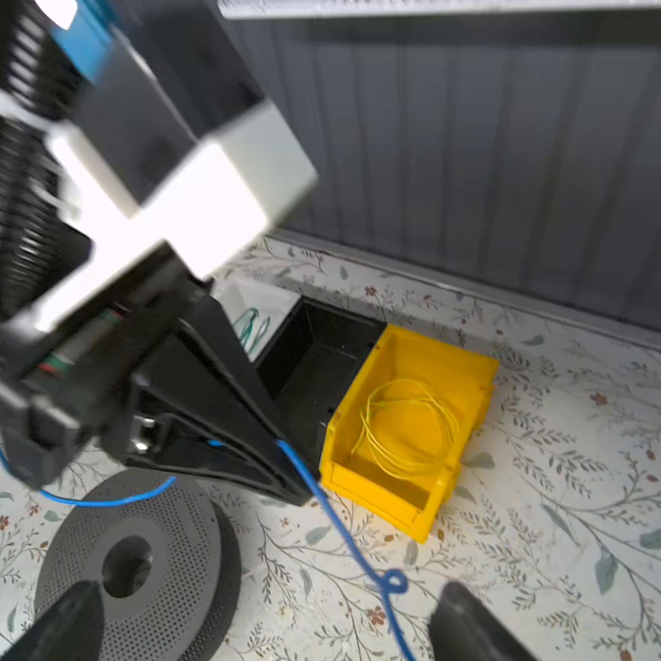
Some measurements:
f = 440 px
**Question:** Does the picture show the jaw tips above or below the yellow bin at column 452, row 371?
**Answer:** Below.

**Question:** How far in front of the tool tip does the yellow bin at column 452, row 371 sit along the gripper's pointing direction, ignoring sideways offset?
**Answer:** 0.356 m.

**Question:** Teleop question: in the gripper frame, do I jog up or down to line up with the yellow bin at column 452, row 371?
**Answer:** Down.

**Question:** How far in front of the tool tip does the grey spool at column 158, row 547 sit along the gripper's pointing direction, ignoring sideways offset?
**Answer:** 0.252 m.

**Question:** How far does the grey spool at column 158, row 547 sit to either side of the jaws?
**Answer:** Left 0.107 m.

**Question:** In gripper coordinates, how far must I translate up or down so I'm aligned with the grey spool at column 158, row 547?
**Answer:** Down 0.270 m.

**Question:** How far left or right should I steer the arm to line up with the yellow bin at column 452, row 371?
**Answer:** Right 0.207 m.

